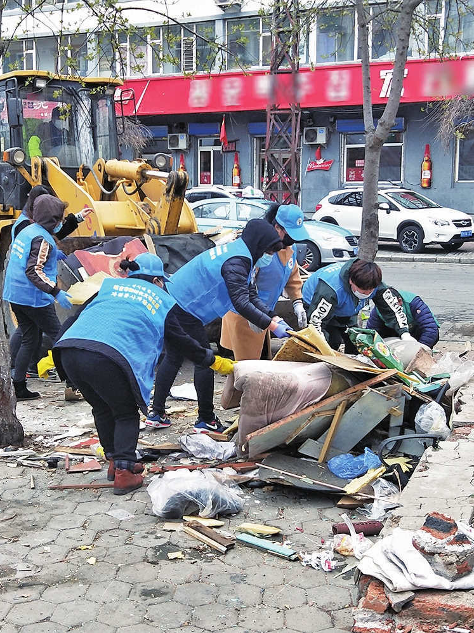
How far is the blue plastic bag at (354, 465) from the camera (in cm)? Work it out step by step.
Endpoints: (331, 471), (378, 456)
True size ~ 30.2 cm
Apparent size = sqrt((378 - 331)**2 + (471 - 456)**2) = 49 px
Focal length ~ 890 px
Distance = focal length * true size / apparent size = 890 * 30.2 / 49 = 548.5 cm
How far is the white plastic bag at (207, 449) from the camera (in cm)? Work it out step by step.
Endpoints: (180, 444), (236, 449)
True size ~ 38.5 cm
Apparent size = sqrt((236 - 180)**2 + (449 - 444)**2) = 56 px
Distance = focal length * true size / apparent size = 890 * 38.5 / 56 = 611.9 cm
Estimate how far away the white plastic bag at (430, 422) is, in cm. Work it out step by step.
Endpoints: (432, 401), (432, 434)
True size ~ 21.3 cm
Apparent size = 434 - 401 = 33 px
Distance = focal length * true size / apparent size = 890 * 21.3 / 33 = 574.5 cm
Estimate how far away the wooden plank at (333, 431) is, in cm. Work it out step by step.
Endpoints: (344, 399), (319, 462)
True size ~ 41.7 cm
Apparent size = sqrt((344 - 319)**2 + (462 - 399)**2) = 68 px
Distance = focal length * true size / apparent size = 890 * 41.7 / 68 = 545.8 cm
